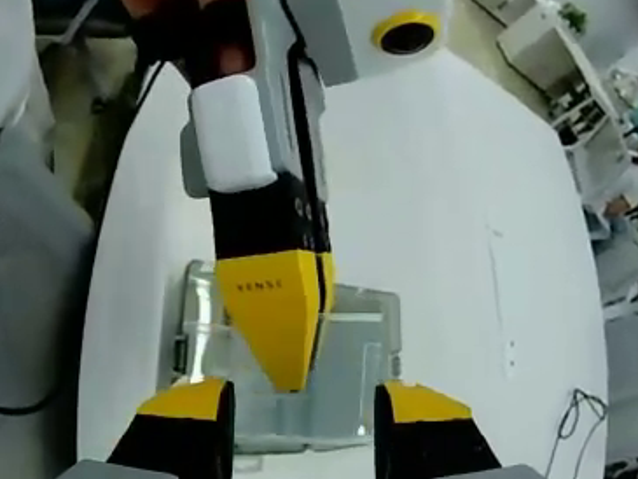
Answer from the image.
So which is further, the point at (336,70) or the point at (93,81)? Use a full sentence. Checking the point at (336,70) against the point at (93,81), the farther from the camera turns out to be the point at (93,81).
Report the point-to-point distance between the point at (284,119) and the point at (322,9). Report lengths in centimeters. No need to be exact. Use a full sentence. The vector from the point at (284,119) to the point at (322,9) has a length of 4 cm.
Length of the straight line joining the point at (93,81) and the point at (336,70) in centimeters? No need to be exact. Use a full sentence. The vector from the point at (93,81) to the point at (336,70) has a length of 129 cm.
